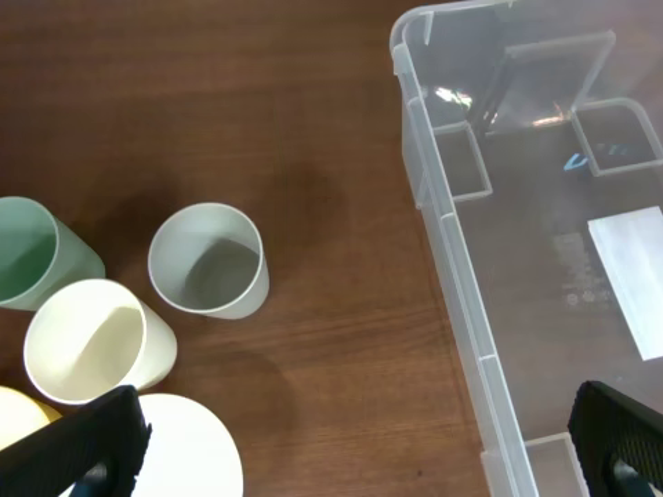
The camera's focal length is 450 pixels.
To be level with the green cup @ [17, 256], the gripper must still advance 24 cm.
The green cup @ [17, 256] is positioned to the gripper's left.
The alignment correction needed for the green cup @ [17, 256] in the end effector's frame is 27 cm left and 9 cm down.
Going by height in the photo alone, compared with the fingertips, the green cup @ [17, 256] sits higher.
